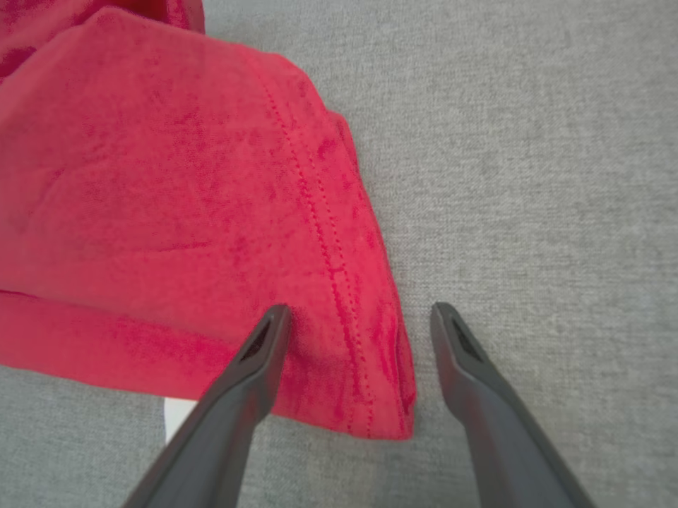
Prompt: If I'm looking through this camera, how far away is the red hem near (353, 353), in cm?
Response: 9.3 cm or so.

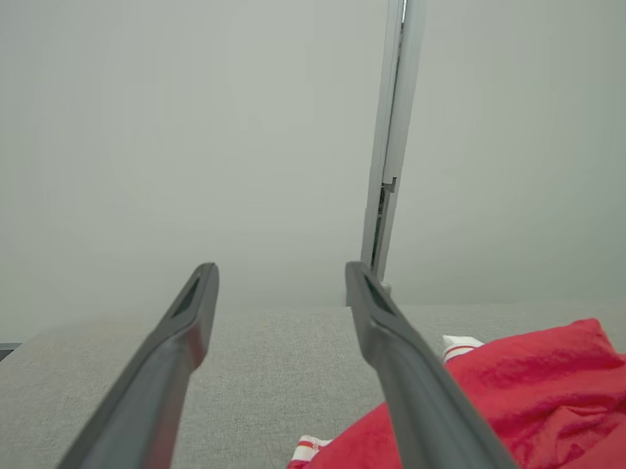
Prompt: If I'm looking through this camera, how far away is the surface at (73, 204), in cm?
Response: 64.7 cm or so.

